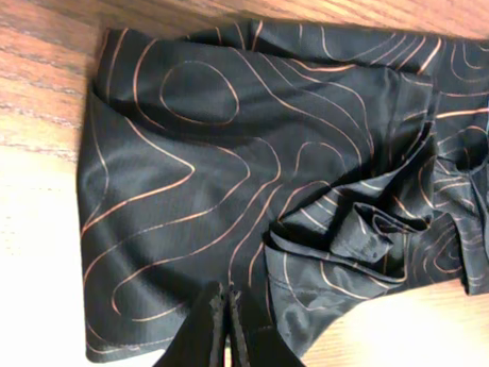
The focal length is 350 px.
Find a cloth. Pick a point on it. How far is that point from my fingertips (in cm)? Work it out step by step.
Where the fingertips would meet: at (224, 298), depth ≈ 9.5 cm
Cloth: at (323, 163), depth ≈ 20.4 cm
Forward = object depth − fingertip depth = 20.4 − 9.5 = 10.9 cm
Right of the fingertips ≈ 5.7 cm
Down from the fingertips ≈ -4.1 cm
Straight-line distance = √(forward² + right² + down²) = √(10.9² + 5.7² + (-4.1)²) = 13.0 cm
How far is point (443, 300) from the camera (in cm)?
30.2
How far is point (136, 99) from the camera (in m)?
0.161
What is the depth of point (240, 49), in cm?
17.4
